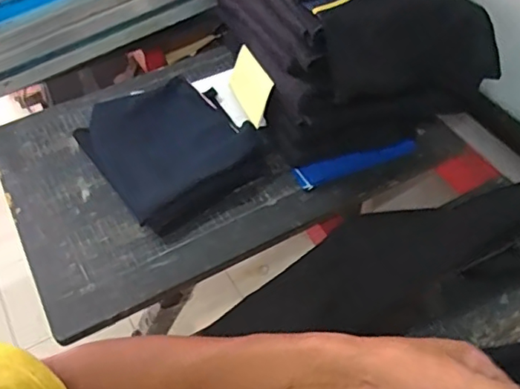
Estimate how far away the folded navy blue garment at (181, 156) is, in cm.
78.3
